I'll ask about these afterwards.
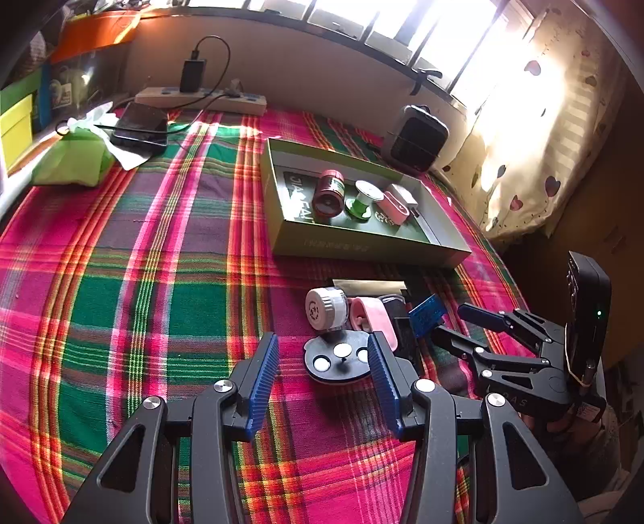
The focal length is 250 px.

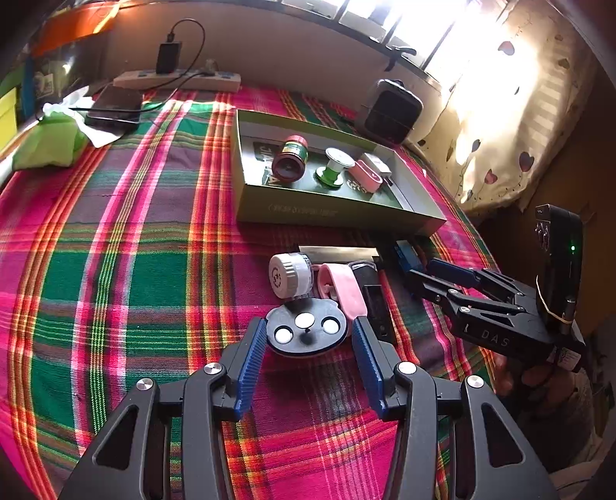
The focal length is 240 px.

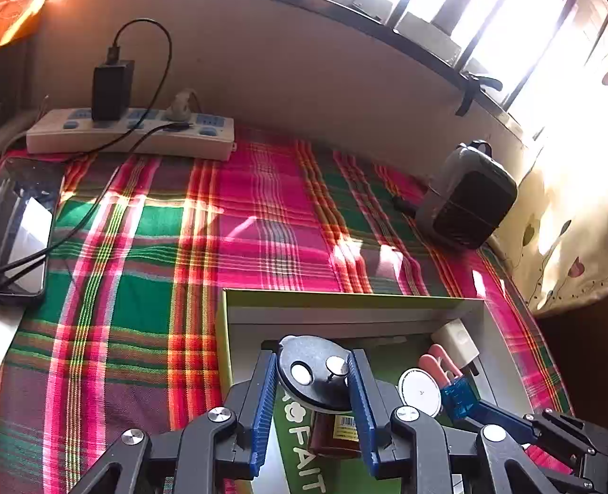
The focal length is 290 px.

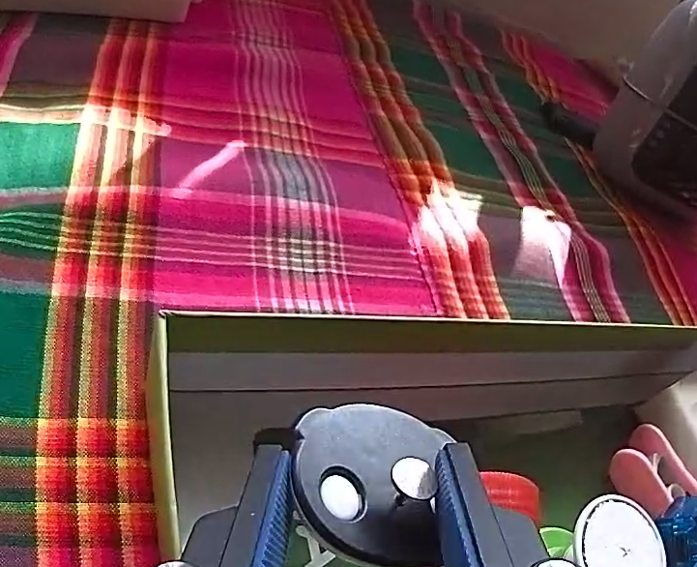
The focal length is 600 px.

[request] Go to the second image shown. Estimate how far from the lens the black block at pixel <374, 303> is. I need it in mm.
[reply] I'd estimate 150 millimetres.
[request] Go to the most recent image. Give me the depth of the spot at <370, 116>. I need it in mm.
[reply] I'd estimate 276 millimetres.
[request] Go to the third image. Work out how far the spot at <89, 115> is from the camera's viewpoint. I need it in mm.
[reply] 248 millimetres, roughly.
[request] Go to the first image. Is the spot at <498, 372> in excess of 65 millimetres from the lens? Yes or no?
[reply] Yes
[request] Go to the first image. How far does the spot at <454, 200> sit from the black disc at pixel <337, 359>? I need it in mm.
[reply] My estimate is 516 millimetres.
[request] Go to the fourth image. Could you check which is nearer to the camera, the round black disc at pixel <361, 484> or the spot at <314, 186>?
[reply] The round black disc at pixel <361, 484> is closer to the camera.
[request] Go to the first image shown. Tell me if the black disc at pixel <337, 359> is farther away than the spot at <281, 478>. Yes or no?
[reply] Yes
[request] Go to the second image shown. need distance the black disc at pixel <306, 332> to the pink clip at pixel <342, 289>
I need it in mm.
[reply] 38 millimetres
